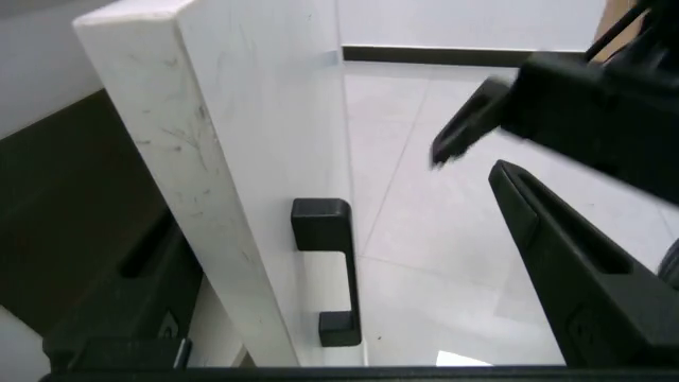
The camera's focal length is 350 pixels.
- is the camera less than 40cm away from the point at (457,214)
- no
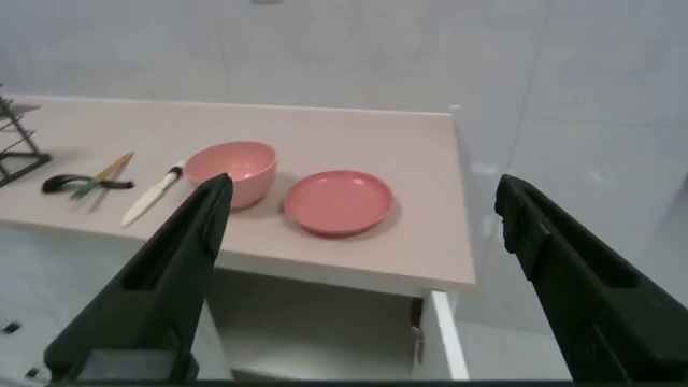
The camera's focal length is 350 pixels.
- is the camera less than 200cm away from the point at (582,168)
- yes
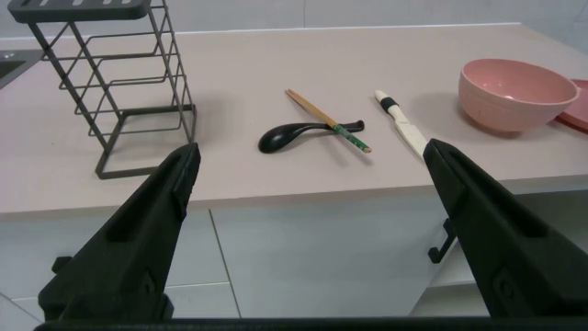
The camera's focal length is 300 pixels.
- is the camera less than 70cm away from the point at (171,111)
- yes
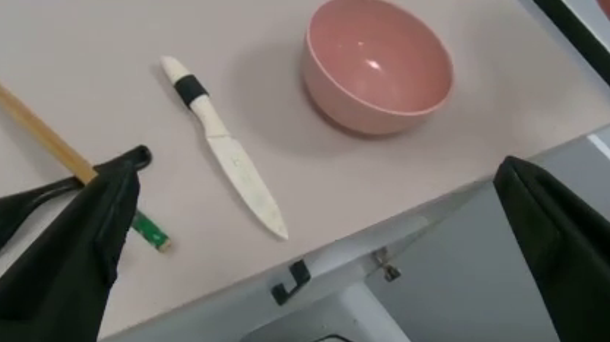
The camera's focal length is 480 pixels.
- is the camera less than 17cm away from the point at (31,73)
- no
